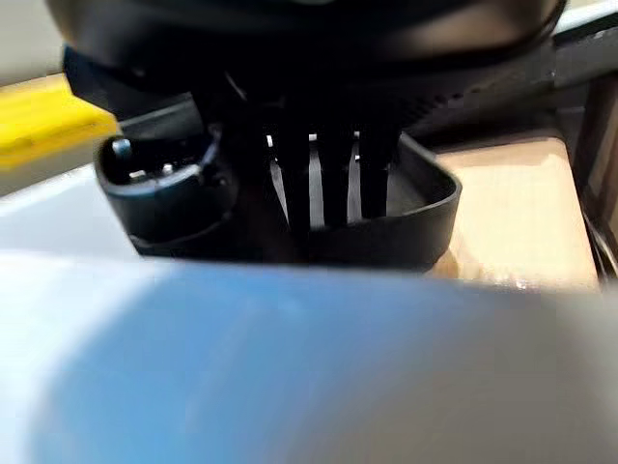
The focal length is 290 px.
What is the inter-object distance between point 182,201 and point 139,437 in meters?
0.035

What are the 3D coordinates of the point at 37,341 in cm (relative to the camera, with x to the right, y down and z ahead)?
(-5.3, 1.9, 5.6)

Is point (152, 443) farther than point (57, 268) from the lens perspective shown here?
No

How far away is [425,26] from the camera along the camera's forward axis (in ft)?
0.138

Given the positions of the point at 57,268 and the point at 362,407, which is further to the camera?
the point at 57,268

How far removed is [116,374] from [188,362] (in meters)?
0.010

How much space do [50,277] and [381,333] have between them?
0.068m

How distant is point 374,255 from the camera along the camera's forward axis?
89 millimetres

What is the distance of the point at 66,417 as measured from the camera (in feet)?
0.137

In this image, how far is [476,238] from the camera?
15.2 centimetres

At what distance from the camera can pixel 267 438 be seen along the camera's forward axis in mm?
61

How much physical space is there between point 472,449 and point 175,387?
0.130ft

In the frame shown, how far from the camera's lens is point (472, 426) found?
0.112ft

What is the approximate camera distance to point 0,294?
3.19 inches

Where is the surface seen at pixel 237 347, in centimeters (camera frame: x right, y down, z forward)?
(-1.3, 1.9, 5.2)

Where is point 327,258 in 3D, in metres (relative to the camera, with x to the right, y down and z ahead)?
(0.006, 0.005, 0.085)

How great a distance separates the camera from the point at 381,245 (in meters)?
0.089

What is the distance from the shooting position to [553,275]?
0.125 meters

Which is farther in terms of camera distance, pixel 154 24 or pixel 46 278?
pixel 46 278
